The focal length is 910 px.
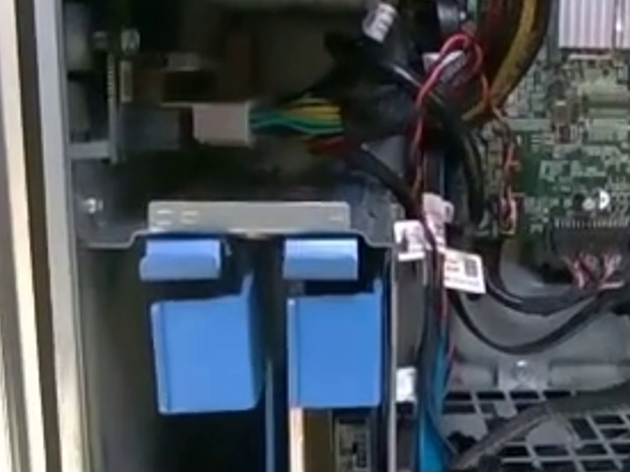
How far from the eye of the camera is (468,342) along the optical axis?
1.147 ft

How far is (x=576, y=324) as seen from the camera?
340 mm

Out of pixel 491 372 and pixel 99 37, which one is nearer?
pixel 99 37

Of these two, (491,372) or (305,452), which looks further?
(491,372)

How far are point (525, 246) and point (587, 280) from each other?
27 mm

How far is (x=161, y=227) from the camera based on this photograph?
204 mm

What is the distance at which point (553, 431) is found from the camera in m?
0.315

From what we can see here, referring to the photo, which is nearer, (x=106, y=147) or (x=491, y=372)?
(x=106, y=147)

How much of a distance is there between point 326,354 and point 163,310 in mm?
37

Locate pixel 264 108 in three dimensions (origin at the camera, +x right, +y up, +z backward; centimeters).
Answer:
(-1.4, 3.6, -26.2)

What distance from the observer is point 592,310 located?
334mm

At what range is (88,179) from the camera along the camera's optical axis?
206 mm

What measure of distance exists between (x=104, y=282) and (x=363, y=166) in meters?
0.087

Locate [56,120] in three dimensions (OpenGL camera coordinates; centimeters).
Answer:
(-5.1, 2.3, -18.8)

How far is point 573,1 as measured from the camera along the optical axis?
0.314 metres

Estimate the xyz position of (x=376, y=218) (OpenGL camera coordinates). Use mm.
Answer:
(15, 4, -221)

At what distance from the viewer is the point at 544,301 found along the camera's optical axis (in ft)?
1.095

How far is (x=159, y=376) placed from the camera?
209 millimetres

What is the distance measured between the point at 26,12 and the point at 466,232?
15.1 cm

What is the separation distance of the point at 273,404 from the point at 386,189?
0.241 ft

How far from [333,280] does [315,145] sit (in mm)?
79
